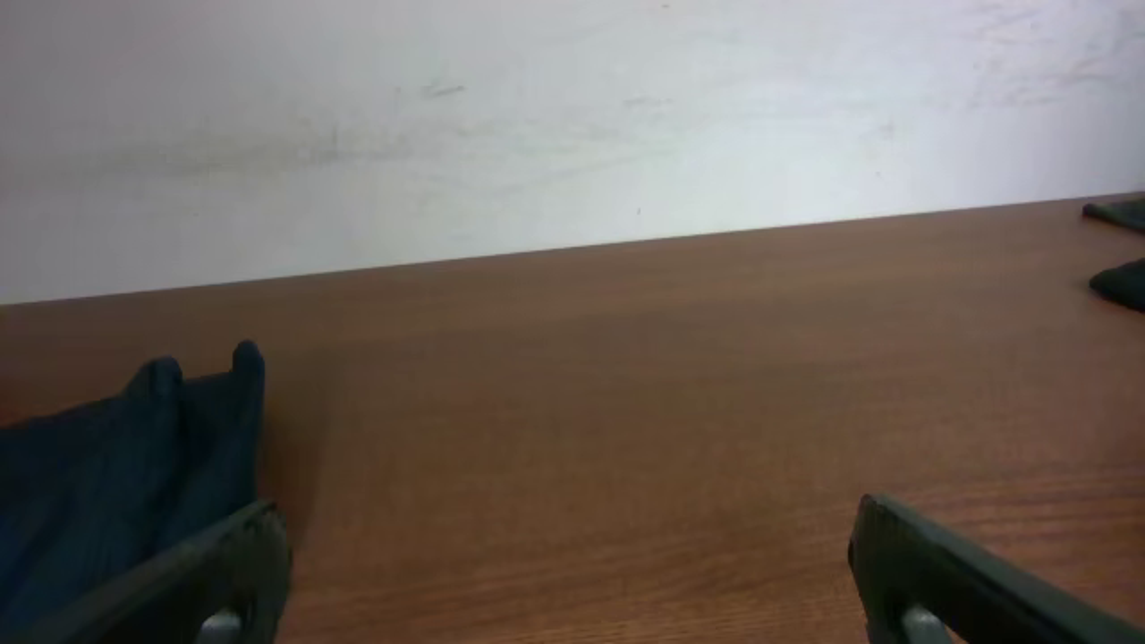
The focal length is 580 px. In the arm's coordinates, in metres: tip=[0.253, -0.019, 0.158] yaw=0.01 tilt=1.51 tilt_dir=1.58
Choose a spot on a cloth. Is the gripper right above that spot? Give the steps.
Cloth: at (129, 467)
Spot straight below the gripper: below the picture
Error right in the picture ≈ -0.251 m
Error up in the picture ≈ 0.169 m
Picture right, in the arm's axes = (cos(yaw), sin(yaw)) = (cos(0.01), sin(0.01)) = (1.000, 0.010)
Picture up, in the arm's axes = (-sin(yaw), cos(yaw)) = (-0.010, 1.000)
Move = error right × picture right + error up × picture up = -0.251 × (1.000, 0.010) + 0.169 × (-0.010, 1.000) = (-0.253, 0.166) m
Goal = tip + move = (0.253, -0.019) + (-0.253, 0.166) = (0.000, 0.147) m
Length of the move = √((-0.253)² + 0.166²) = 0.303 m
Lined up (within 0.02 m)? 0.303 ≥ 0.02, so no
